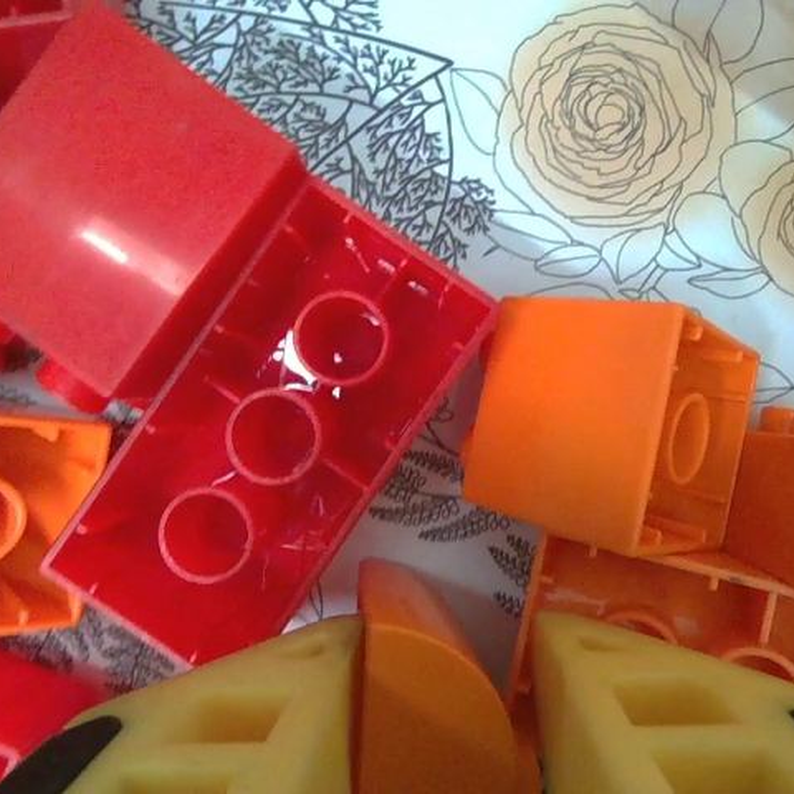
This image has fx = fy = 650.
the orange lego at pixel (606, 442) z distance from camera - 8.2 cm.
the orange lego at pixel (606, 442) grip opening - 3.8 cm.
